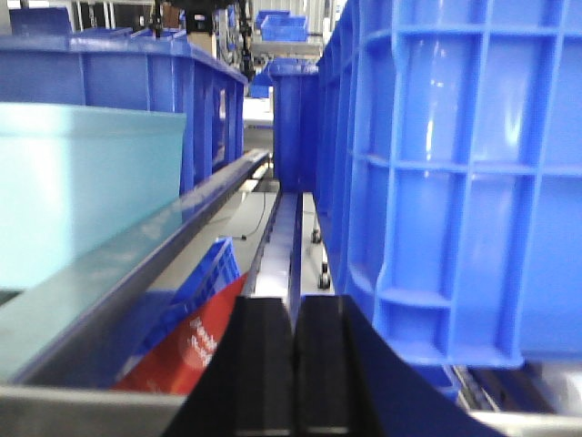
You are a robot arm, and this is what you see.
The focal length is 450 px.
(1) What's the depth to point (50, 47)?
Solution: It's 44.6 centimetres away.
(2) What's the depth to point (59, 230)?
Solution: It's 24.6 centimetres away.
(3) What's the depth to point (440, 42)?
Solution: It's 18.2 centimetres away.
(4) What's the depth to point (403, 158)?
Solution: It's 19.6 centimetres away.
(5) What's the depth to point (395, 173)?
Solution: It's 19.6 centimetres away.
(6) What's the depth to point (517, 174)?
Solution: It's 18.5 centimetres away.
